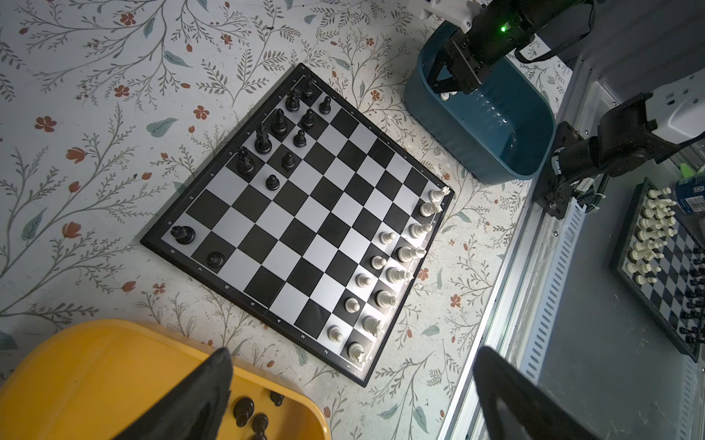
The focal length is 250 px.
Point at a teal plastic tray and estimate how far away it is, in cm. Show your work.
Location: (493, 125)
Endpoints: (444, 146), (518, 70)
Size in pixels = sqrt((518 - 444)^2 + (146 - 70)^2) = 106 px
Physical size: about 17.2 cm
Distance from the camera = focal length * physical size / size in pixels = 250 * 17.2 / 106 = 40.6 cm
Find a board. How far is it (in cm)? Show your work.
Location: (295, 237)
Endpoints: (252, 314), (376, 127)
Size in pixels = sqrt((376 - 252)^2 + (314 - 127)^2) = 224 px
Physical size: about 27.7 cm
Distance from the camera = focal length * physical size / size in pixels = 250 * 27.7 / 224 = 30.9 cm
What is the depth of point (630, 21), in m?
0.49
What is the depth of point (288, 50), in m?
0.35
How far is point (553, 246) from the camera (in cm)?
44.6
